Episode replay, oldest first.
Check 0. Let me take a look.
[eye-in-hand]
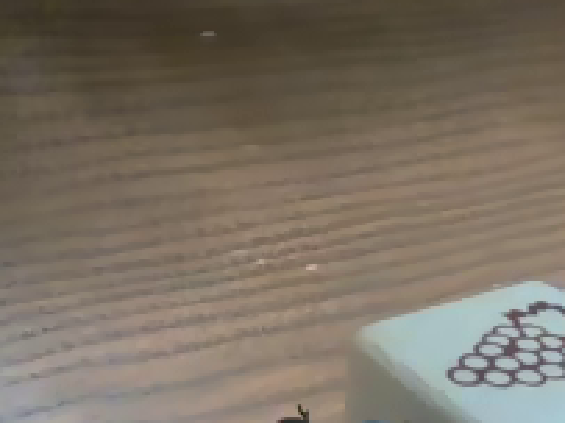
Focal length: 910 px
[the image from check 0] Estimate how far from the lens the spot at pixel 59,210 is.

182 mm

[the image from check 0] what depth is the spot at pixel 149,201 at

192 mm

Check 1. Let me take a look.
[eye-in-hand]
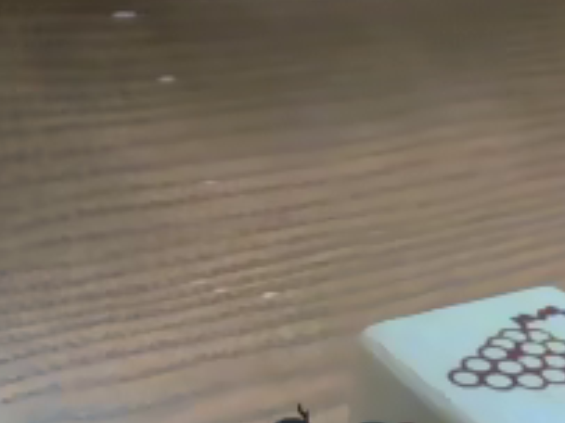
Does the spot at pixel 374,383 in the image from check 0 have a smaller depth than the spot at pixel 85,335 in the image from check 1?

Yes

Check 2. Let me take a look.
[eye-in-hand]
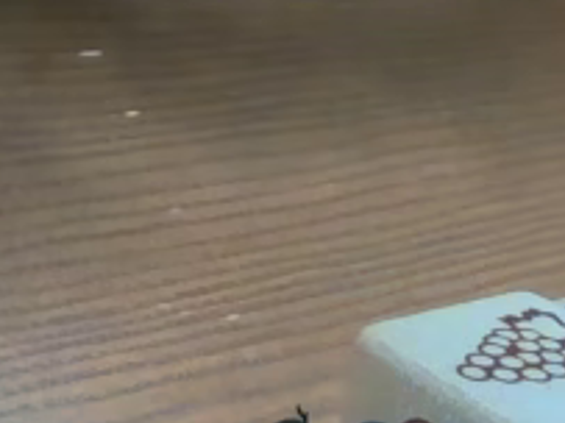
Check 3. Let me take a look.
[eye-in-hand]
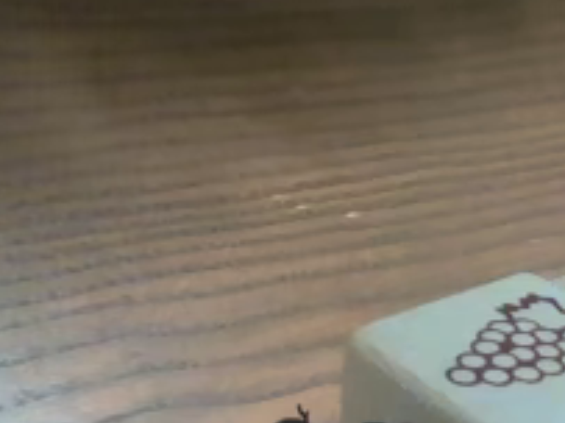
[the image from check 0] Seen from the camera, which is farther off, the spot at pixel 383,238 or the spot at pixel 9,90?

The spot at pixel 383,238

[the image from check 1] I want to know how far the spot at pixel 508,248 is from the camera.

275 mm

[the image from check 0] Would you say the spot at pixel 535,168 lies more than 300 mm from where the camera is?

No

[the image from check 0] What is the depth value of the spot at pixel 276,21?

206 mm

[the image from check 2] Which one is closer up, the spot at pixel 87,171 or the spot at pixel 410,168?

The spot at pixel 87,171

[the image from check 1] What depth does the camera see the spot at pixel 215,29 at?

221 mm

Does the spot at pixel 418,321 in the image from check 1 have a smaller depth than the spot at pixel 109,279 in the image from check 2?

Yes

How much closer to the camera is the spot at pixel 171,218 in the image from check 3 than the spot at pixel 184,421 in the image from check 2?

44 mm

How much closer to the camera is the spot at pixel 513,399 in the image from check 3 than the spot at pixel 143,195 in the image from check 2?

141 mm

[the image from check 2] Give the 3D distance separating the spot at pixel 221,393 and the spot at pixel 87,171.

67 mm

